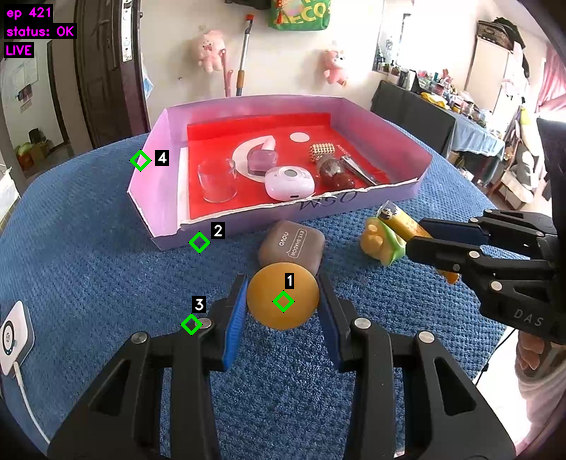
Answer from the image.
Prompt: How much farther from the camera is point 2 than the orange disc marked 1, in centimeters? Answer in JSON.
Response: {"estimate_cm": 7.3}

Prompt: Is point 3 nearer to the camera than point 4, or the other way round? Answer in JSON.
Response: {"estimate": "point 3"}

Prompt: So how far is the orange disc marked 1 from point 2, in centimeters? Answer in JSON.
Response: {"estimate_cm": 10.4}

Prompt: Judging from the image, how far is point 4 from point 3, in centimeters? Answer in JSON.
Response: {"estimate_cm": 14.5}

